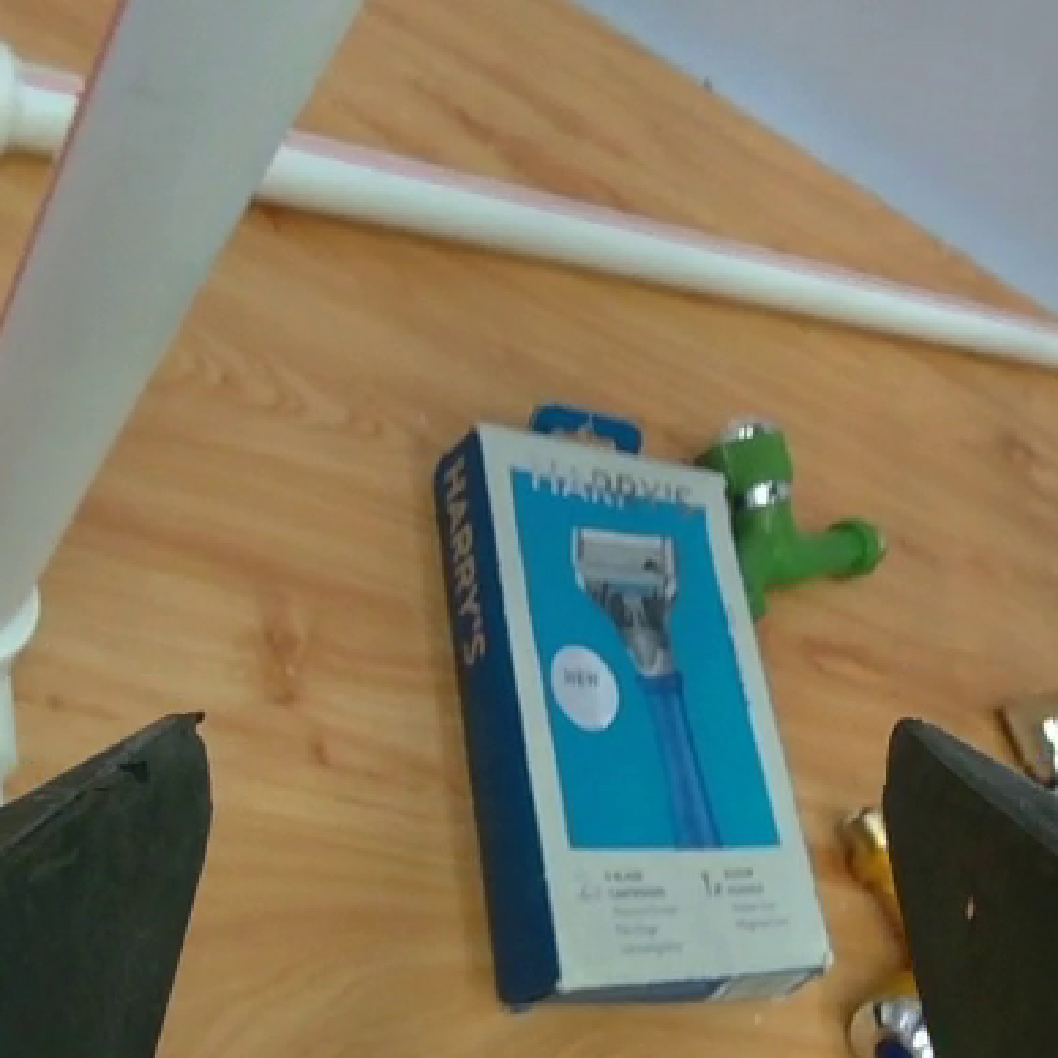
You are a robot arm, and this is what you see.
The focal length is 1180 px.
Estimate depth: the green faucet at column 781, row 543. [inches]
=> roughly 19.1 inches
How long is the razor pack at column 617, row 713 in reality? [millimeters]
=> roughly 202 millimeters
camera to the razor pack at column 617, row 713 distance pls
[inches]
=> roughly 15.3 inches
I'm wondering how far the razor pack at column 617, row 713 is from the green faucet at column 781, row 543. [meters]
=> roughly 0.137 meters
